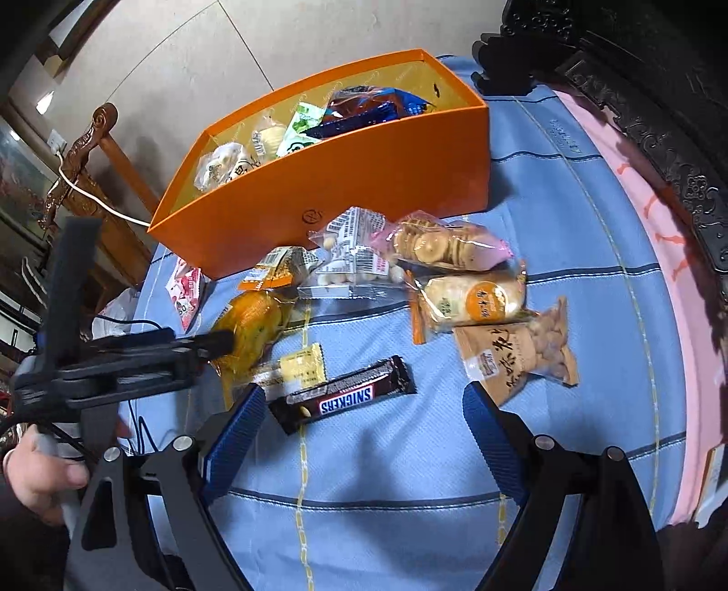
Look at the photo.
Measured from the camera, the spot at pixel (x=431, y=180) is twenty-one centimetres away.
From where the picture was taken, the spot at pixel (x=499, y=391) is about seventeen centimetres away.
In this image, the depth of the spot at pixel (x=184, y=142) is roughly forty-nine centimetres.
Of the pair the spot at pixel (x=335, y=176) and the spot at pixel (x=468, y=409), the one farther out is the spot at pixel (x=335, y=176).
